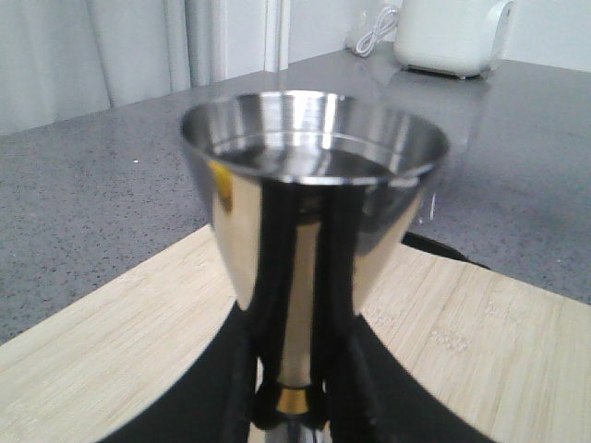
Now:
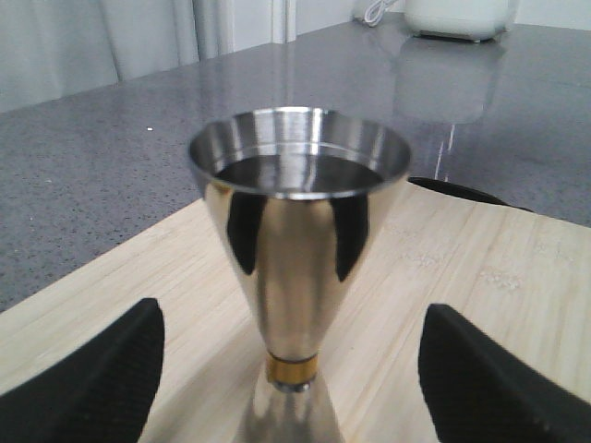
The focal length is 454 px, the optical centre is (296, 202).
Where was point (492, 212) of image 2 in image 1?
[451, 268]
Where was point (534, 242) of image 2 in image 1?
[486, 301]
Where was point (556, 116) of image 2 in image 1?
[529, 163]
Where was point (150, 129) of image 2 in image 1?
[136, 162]
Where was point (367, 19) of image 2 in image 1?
[358, 50]
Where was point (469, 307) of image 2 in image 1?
[417, 368]
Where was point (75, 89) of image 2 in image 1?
[67, 114]
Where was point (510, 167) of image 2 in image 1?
[477, 216]
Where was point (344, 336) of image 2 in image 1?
hidden
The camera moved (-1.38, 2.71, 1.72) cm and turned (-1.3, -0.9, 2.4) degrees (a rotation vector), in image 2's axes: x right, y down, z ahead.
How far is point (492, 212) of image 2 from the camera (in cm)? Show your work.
Match in image 1: (451, 268)
Lens distortion: small
With the camera's turn undone = (451, 268) rotated by (1.3, 0.9, -2.4) degrees = (461, 251)
Shift in y = 251 − 212 = 39 px
Pixels from centre = 251 − 202 = 49 px
Depth = (focal length × move down − pixels from centre × move ahead) ÷ shift = (454 × 2.71 − 49 × 1.72) ÷ 39 = (1230.34 − 84.28) ÷ 39 = 1146.06 ÷ 39 = 29.4 cm
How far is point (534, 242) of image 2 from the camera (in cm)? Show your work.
Match in image 1: (486, 301)
Lens distortion: small
With the camera's turn undone = (486, 301) rotated by (1.3, 0.9, -2.4) degrees = (497, 283)
Shift in y = 283 − 242 = 41 px
Pixels from centre = 283 − 202 = 81 px
Depth = (focal length × move down − pixels from centre × move ahead) ÷ shift = (454 × 2.71 − 81 × 1.72) ÷ 41 = (1230.34 − 139.32) ÷ 41 = 1091.02 ÷ 41 = 26.6 cm
